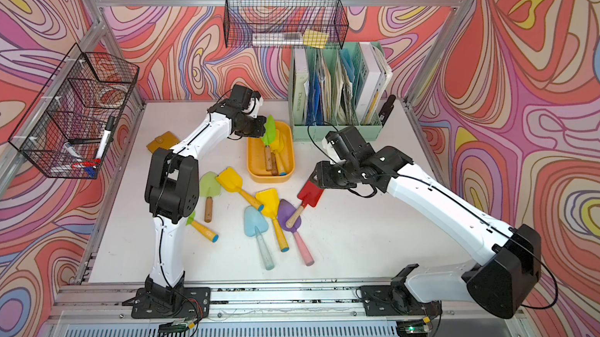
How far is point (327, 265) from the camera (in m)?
0.819
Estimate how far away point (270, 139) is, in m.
0.977
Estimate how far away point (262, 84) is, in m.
1.214
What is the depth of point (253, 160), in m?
1.031
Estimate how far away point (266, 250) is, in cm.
82.5
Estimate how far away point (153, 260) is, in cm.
62.8
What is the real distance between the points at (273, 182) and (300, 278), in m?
0.302
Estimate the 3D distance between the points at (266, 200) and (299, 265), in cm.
21.4
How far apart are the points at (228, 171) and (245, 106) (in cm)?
30.8
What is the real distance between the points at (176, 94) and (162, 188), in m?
0.756
